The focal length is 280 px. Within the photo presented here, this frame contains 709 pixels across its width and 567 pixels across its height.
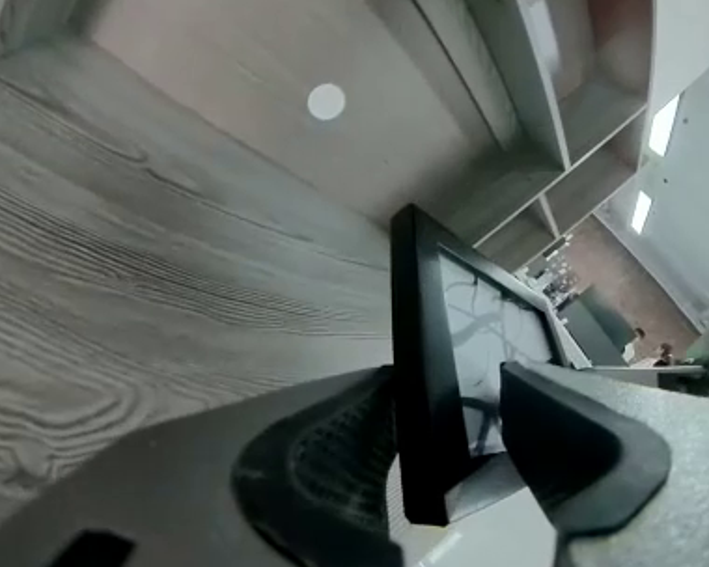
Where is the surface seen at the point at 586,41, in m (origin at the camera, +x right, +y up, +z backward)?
(0.375, 0.420, -0.260)

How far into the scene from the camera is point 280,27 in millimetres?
232

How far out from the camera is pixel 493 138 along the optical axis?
1.331 feet

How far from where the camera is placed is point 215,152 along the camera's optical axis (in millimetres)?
294

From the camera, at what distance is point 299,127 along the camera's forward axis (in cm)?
33.8

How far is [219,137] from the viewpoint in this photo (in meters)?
0.310

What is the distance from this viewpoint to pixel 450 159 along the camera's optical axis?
1.408ft

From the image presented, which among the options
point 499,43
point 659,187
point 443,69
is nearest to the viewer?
point 499,43

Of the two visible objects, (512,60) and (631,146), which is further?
(631,146)

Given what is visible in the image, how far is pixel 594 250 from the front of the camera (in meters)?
4.645

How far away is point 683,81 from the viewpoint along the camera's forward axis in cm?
32.0

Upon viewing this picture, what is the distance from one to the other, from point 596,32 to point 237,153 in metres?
0.606

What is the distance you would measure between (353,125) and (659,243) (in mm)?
6046

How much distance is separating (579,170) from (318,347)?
0.764 metres

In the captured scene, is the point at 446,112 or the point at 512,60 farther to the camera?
the point at 446,112

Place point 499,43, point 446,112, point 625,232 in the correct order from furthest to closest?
point 625,232 > point 446,112 > point 499,43

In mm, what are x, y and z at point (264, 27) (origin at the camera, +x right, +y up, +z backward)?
(-115, 252, -230)

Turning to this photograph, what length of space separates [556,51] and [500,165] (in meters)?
0.233

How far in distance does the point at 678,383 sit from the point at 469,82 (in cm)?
41.6

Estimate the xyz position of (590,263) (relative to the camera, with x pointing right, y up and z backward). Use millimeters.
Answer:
(5015, 237, -4683)

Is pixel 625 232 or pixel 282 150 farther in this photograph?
pixel 625 232

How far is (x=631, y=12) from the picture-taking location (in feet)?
0.485

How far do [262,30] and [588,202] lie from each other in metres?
0.771
